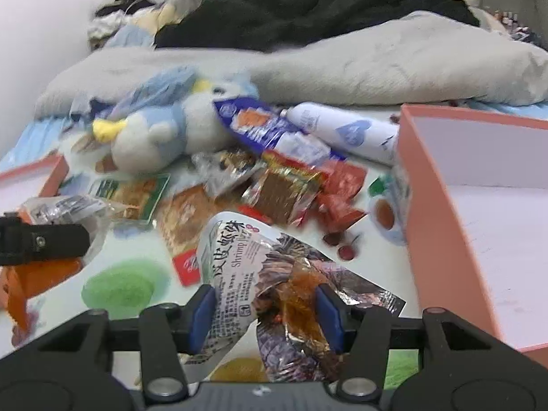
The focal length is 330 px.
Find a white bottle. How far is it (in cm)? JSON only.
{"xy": [365, 137], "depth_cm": 42.9}
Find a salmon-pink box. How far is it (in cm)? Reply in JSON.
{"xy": [506, 203], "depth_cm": 36.2}
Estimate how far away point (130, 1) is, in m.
1.551
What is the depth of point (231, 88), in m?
0.476
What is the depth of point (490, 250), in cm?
31.3
